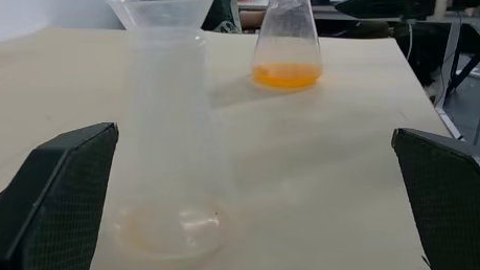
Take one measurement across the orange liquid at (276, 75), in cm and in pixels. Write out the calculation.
Actual span ≈ 8.2 cm
Opposite edges: (253, 75), (319, 75)
Apparent span = 319 − 253 = 66 px
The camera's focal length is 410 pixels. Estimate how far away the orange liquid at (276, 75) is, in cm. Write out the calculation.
Distance = focal length × actual span ÷ apparent span = 410 × 8.2 ÷ 66 = 50.9 cm
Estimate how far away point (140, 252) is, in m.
0.233
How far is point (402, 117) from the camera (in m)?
0.416
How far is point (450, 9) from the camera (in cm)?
40.7
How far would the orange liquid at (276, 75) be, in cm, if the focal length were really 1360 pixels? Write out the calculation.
Distance = focal length × actual span ÷ apparent span = 1360 × 8.2 ÷ 66 = 169.0 cm
